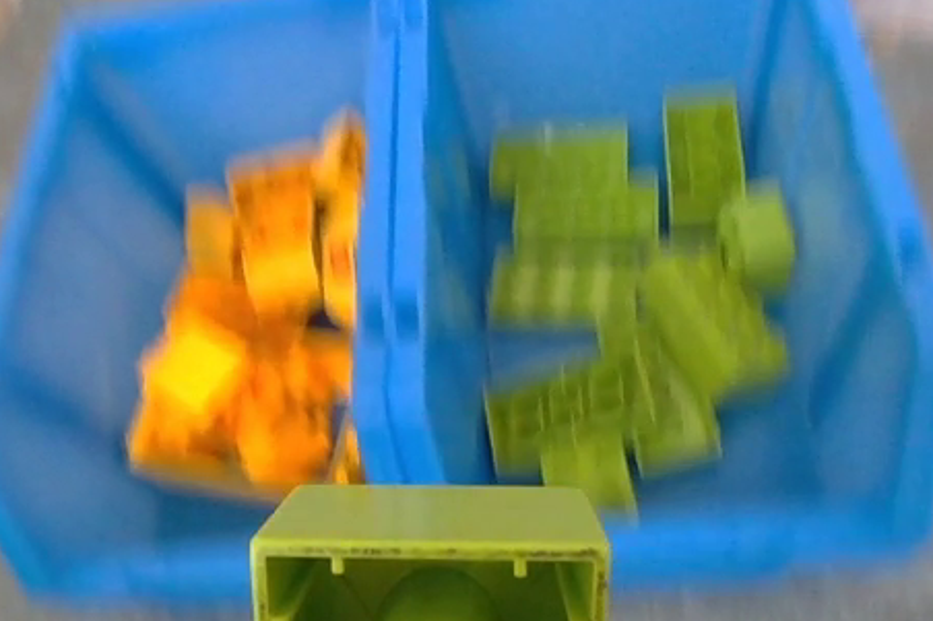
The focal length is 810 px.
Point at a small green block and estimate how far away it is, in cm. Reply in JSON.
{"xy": [758, 252], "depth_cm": 31.4}
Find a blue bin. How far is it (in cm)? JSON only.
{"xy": [570, 25], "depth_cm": 33.7}
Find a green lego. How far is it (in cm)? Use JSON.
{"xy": [432, 615], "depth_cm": 7.5}
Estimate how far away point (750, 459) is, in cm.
31.2
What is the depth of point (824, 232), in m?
0.273
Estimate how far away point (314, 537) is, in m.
0.076
